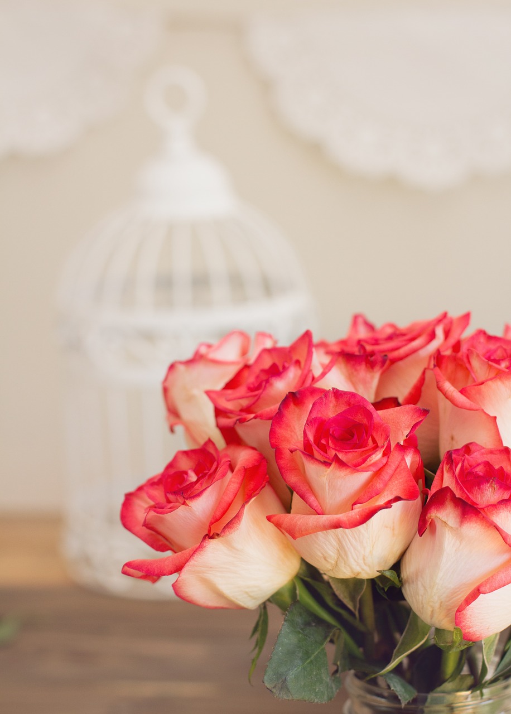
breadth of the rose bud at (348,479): 5.3cm
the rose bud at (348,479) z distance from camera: 37.8cm
